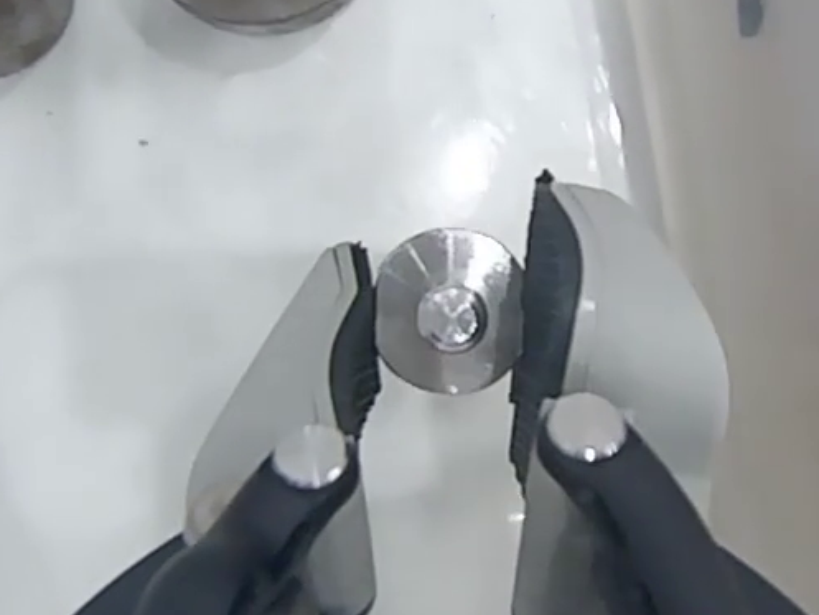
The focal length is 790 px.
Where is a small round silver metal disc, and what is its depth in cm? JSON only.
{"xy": [449, 289], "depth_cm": 12.8}
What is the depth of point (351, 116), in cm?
17.2
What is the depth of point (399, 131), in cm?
17.3
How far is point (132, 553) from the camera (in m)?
0.169
